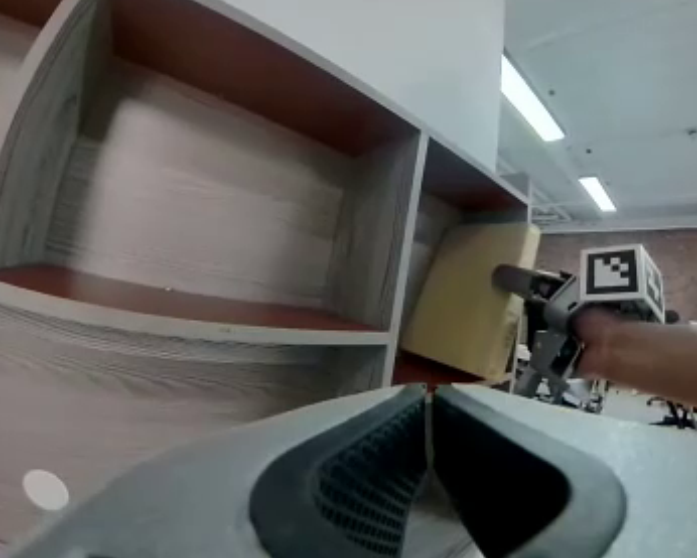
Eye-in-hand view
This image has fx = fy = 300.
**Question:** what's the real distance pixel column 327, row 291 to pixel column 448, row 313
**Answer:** about 17.5 centimeters

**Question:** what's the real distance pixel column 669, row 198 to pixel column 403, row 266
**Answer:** about 507.0 centimeters

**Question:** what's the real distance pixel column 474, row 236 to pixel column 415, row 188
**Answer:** about 20.6 centimeters

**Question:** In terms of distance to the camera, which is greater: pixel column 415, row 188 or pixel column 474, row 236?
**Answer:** pixel column 474, row 236

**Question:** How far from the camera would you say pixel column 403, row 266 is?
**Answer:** about 28.3 centimeters

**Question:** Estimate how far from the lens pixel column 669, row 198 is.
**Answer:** about 264.3 centimeters

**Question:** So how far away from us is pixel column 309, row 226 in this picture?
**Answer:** about 36.9 centimeters

